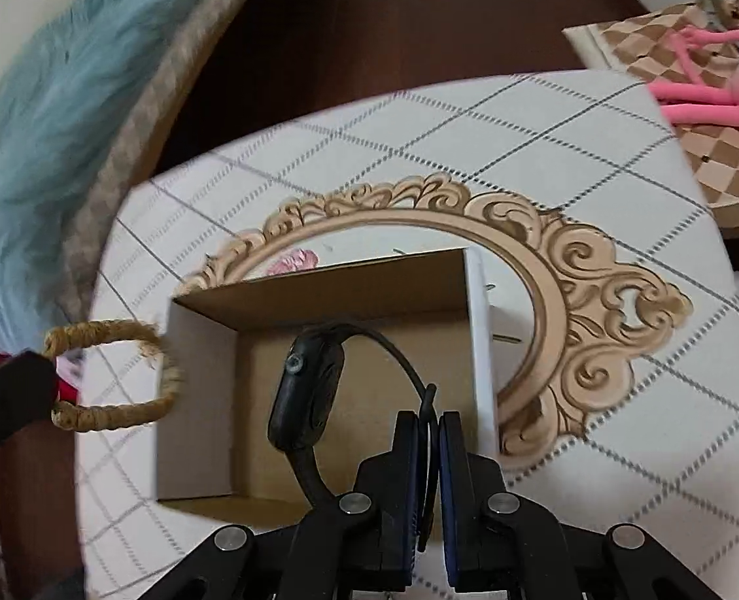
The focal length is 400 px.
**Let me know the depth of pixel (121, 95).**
Somewhere near 20.1 inches.

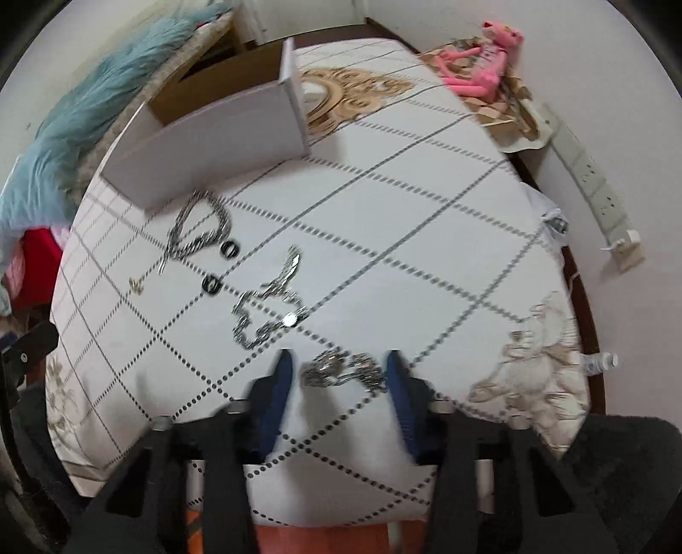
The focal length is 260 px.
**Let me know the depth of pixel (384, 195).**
Somewhere near 6.5 inches.

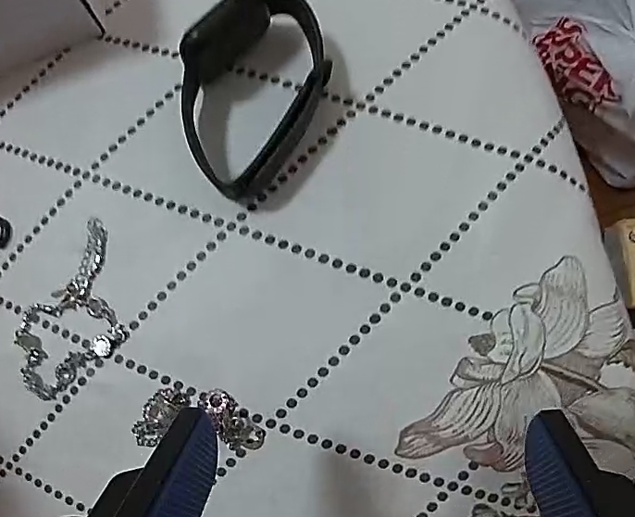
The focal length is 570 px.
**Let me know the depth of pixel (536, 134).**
Somewhere near 7.6 inches.

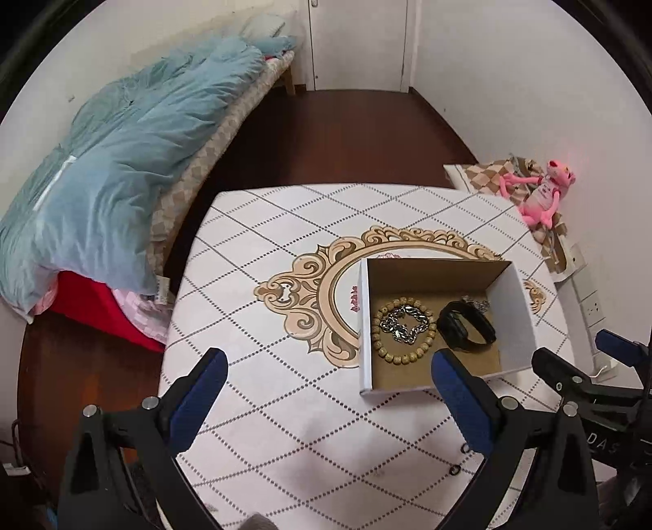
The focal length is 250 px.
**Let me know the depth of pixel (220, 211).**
Somewhere near 14.7 inches.

